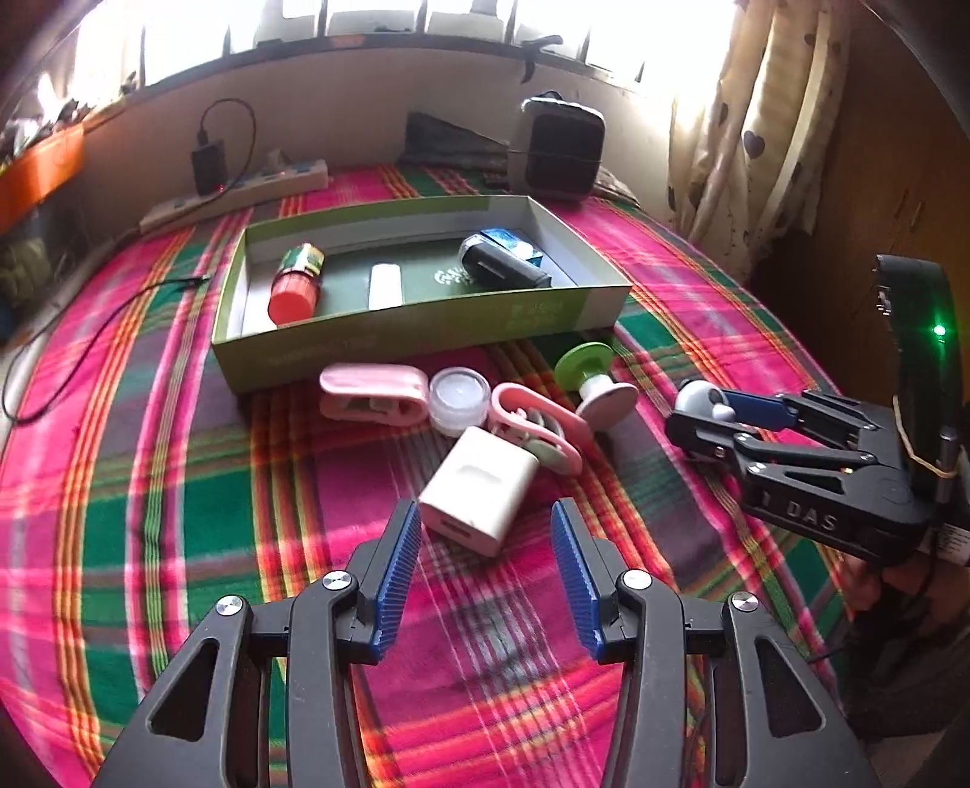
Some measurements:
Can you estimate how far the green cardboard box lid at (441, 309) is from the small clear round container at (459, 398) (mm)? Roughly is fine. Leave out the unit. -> 47
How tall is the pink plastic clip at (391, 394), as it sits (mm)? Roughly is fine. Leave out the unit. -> 24
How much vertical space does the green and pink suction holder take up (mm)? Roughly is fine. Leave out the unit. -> 29
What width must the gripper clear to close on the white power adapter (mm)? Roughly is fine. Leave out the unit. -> 32
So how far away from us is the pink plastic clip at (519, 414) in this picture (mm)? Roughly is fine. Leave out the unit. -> 159
